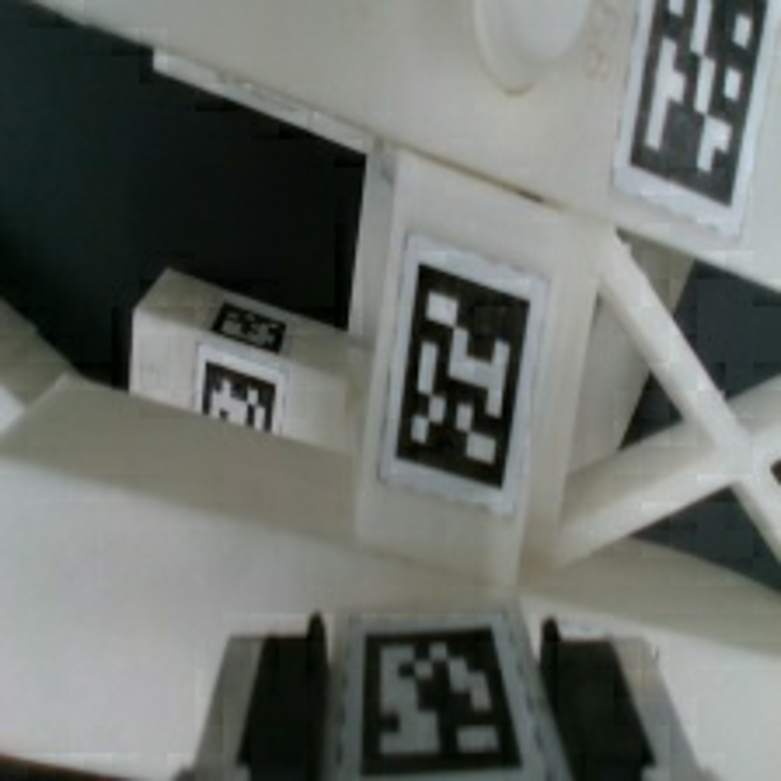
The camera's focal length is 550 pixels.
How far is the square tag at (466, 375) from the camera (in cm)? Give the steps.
Actual span ≈ 2.5 cm
Edges: (391, 366), (529, 383)
Span in the image = √((529 − 391)² + (383 − 366)²) = 139 px
Depth = focal length × actual span ÷ span in the image = 550 × 2.5 ÷ 139 = 9.9 cm
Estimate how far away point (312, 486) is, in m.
0.110
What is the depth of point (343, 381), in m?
0.172
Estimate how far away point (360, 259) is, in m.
0.187
